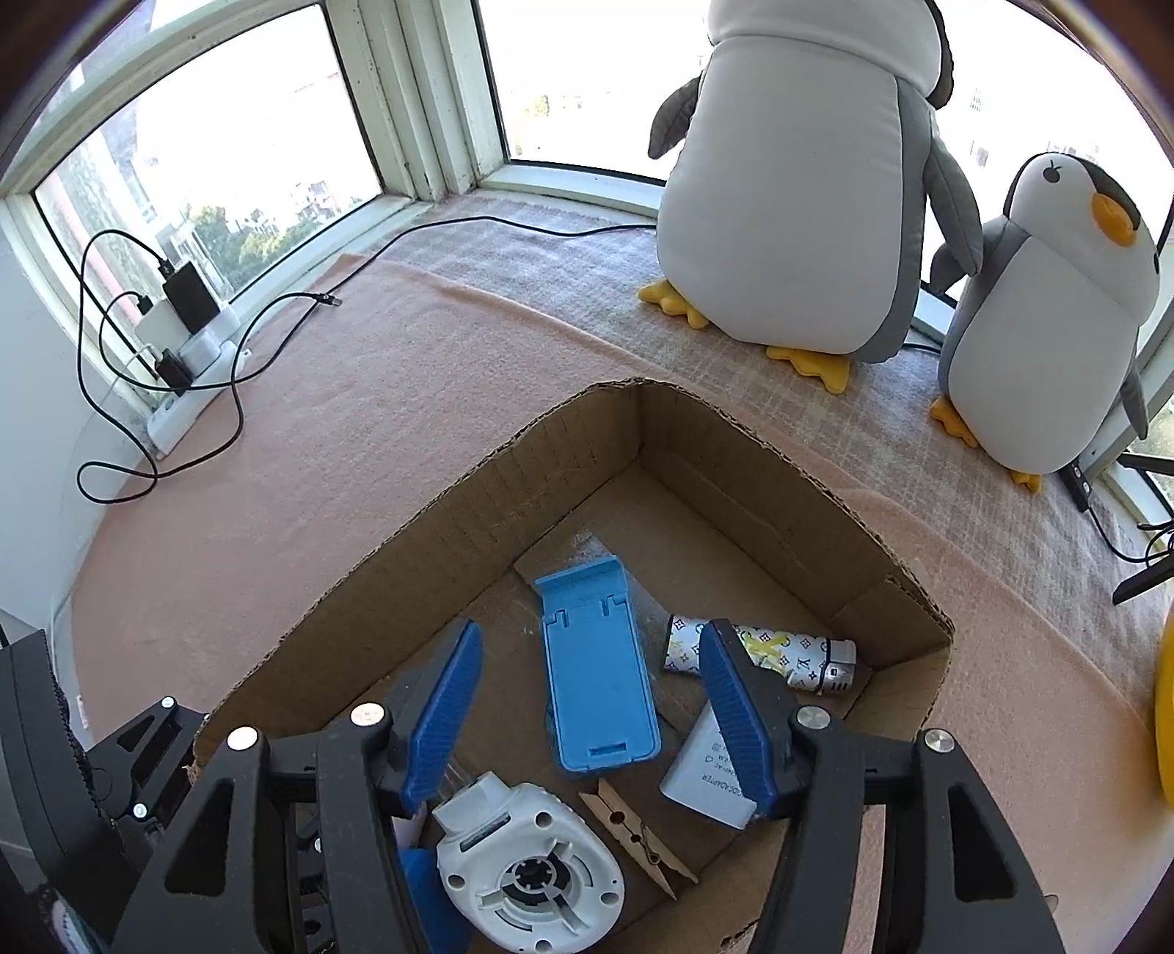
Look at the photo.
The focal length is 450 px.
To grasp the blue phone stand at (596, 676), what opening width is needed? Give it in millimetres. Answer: 37 millimetres
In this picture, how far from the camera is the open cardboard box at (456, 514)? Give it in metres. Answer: 0.162 metres
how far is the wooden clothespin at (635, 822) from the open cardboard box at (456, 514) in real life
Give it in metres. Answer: 0.136 metres
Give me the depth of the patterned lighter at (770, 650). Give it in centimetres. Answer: 16.1 centimetres
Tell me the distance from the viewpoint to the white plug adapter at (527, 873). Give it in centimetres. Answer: 10.9 centimetres
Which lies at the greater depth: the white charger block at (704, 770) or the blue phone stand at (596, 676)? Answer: The blue phone stand
